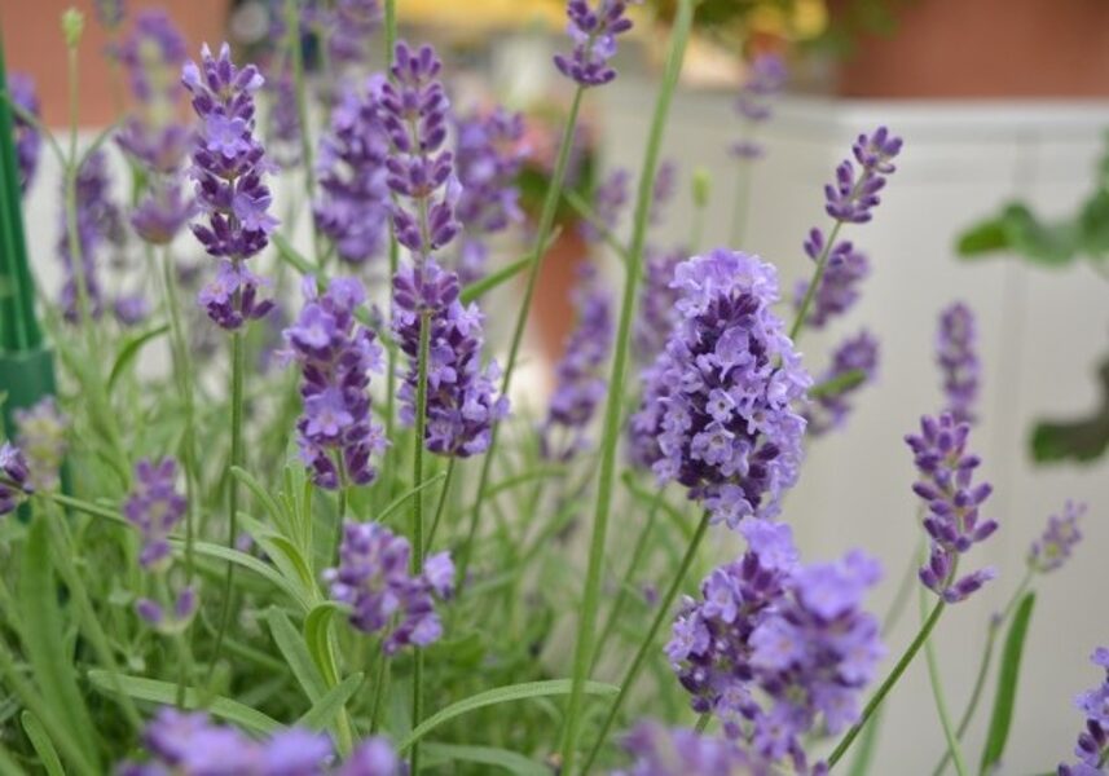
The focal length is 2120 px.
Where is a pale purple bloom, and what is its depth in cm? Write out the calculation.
Pixel: (725, 392)
Edge pixels: (725, 250), (725, 521)
Apparent span = 521 - 250 = 271 px
Real span ≈ 4.7 cm
Depth = focal length · real span / apparent span = 2120 · 4.7 / 271 = 36.8 cm
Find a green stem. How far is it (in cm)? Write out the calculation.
Pixel: (523, 312)
Edge pixels: (461, 580), (581, 87)
Apparent span = √((581 - 461)² + (580 - 87)²) = 507 px
Real span ≈ 10.2 cm
Depth = focal length · real span / apparent span = 2120 · 10.2 / 507 = 42.7 cm
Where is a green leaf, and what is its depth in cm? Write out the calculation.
Pixel: (51, 639)
Edge pixels: (32, 523), (95, 761)
Apparent span = √((95 - 32)² + (761 - 523)²) = 246 px
Real span ≈ 3.9 cm
Depth = focal length · real span / apparent span = 2120 · 3.9 / 246 = 33.6 cm
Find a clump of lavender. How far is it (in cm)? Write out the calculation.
Pixel: (230, 184)
Edge pixels: (220, 49), (238, 326)
Apparent span = √((238 - 220)² + (326 - 49)²) = 278 px
Real span ≈ 4.8 cm
Depth = focal length · real span / apparent span = 2120 · 4.8 / 278 = 36.6 cm
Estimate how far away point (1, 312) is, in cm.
44.9
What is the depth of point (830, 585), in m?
0.29
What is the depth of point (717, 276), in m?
0.37
